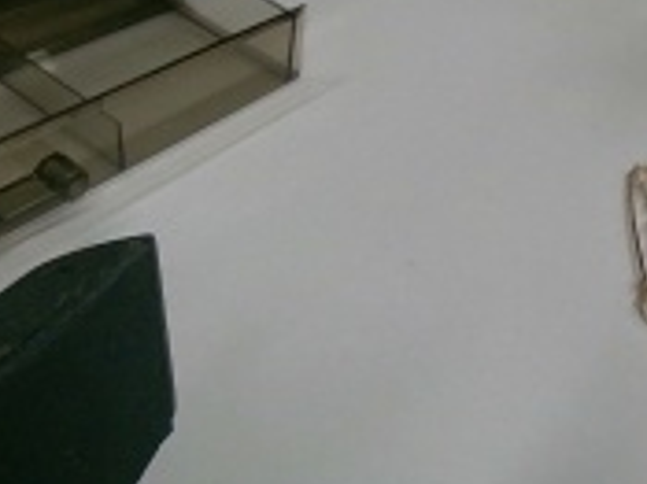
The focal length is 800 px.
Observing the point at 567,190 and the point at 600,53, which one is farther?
the point at 600,53

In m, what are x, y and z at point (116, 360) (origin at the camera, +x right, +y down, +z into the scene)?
(-0.019, 0.011, 0.082)

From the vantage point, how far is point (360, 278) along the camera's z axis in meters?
0.23

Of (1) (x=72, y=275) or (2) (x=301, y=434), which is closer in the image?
(1) (x=72, y=275)

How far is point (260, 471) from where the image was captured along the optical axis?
0.19 m

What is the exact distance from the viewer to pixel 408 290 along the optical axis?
22.9 centimetres

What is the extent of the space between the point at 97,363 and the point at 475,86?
0.25 m

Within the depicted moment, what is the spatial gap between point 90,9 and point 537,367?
0.20 meters

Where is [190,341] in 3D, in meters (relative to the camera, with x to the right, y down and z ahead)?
(-0.032, 0.025, 0.213)

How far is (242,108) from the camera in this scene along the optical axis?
285mm

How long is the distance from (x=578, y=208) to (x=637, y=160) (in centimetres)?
4.3

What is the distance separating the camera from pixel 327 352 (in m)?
0.21

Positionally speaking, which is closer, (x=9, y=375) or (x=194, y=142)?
(x=9, y=375)

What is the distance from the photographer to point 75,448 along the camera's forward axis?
0.08 meters

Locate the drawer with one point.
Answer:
(53, 116)

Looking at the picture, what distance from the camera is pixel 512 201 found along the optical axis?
26.0 cm

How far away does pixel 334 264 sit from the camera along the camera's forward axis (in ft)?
0.77

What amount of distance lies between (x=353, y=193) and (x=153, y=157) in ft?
0.21
